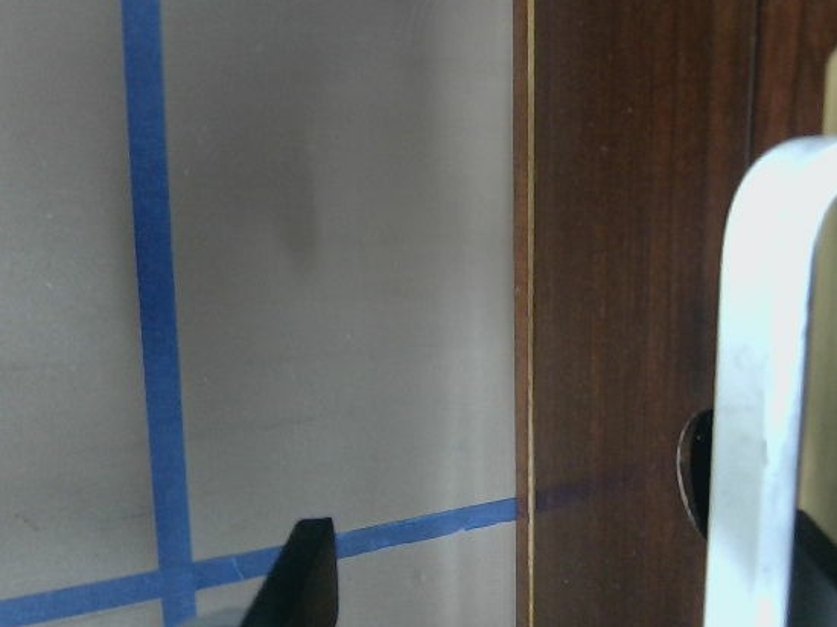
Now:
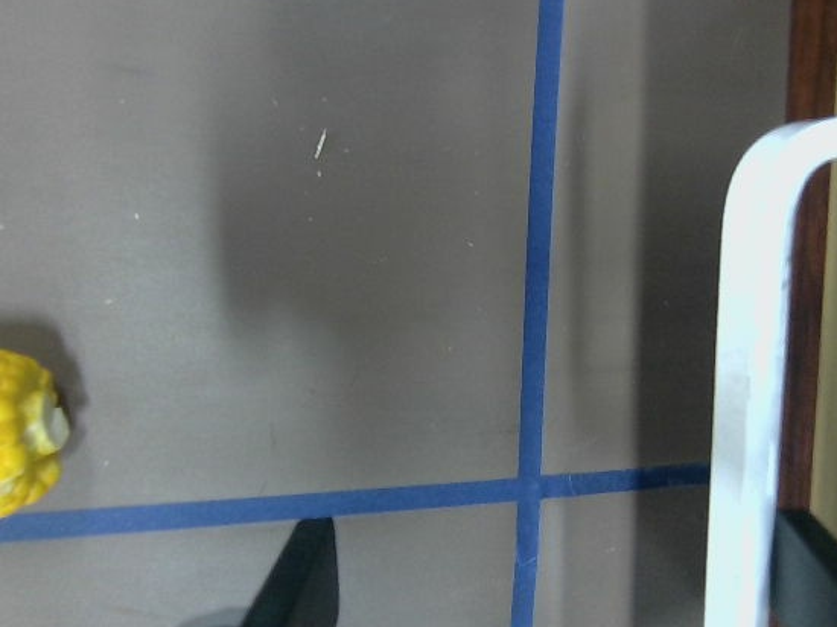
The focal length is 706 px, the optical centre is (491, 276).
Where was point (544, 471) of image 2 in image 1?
[195, 556]
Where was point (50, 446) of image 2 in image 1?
out of view
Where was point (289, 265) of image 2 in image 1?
out of view
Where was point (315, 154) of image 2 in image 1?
out of view
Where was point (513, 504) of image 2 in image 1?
[156, 602]
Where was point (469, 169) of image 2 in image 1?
[34, 185]
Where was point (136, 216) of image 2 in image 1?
out of view
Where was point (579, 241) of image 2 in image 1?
[215, 269]
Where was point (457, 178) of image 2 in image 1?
[16, 198]
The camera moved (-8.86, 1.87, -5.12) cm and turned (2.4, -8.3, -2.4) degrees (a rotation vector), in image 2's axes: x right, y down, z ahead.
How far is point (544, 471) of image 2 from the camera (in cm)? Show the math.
In image 1: (195, 556)
Lens distortion: small
Without the rotation = (195, 556) rotated by (-2.4, 8.3, 2.4) degrees = (294, 566)
Disparity in x = 294 − 544 = -250 px
Pixels from centre = 294 − 491 = -197 px
Depth = (focal length × move right − pixels from centre × move ahead) ÷ disparity = (706 × (-8.86) − (-197) × (-5.12)) ÷ (-250) = (-6255.16 − 1008.64) ÷ (-250) = -7263.8 ÷ (-250) = 29.1 cm
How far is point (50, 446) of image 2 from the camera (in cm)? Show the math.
In image 1: out of view, so can't triangulate
Depth by eye ≈ 21.1 cm
